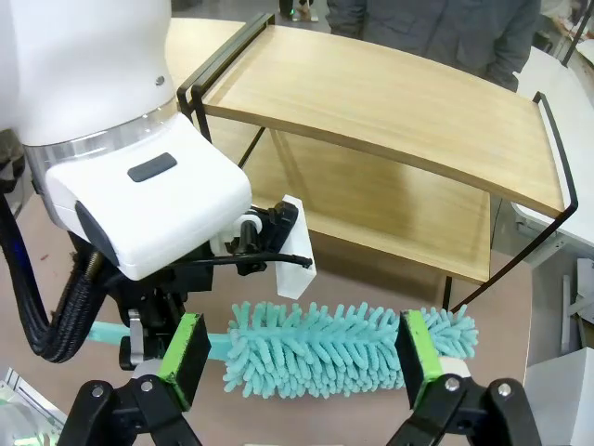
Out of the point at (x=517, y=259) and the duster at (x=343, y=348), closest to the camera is the duster at (x=343, y=348).
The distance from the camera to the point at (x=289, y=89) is 0.327 meters.
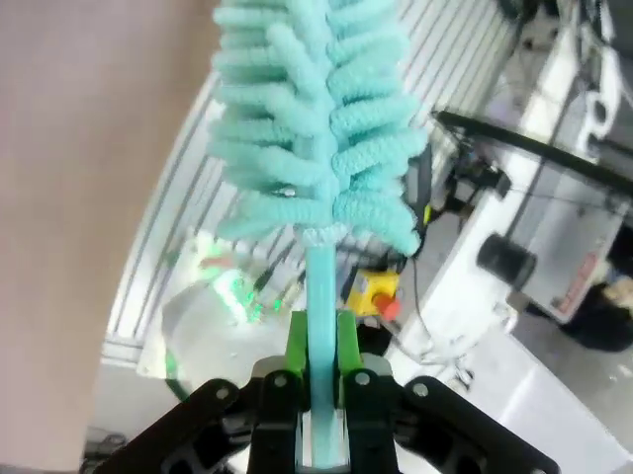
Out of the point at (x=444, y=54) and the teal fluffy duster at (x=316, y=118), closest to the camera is the teal fluffy duster at (x=316, y=118).
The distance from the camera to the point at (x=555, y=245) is 0.730 meters.
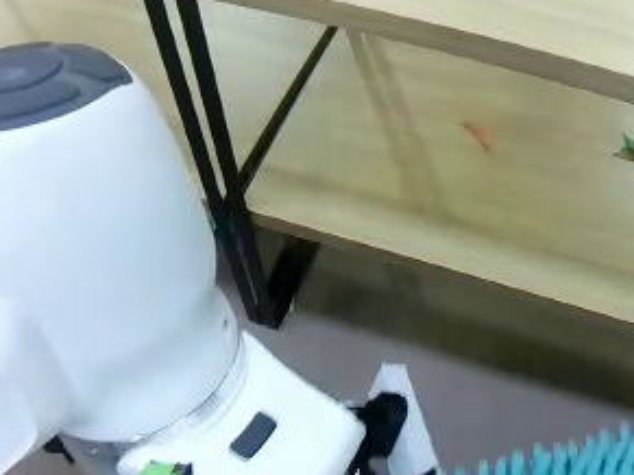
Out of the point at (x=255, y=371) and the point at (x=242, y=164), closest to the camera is the point at (x=255, y=371).
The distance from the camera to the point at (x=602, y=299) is 0.428 meters.
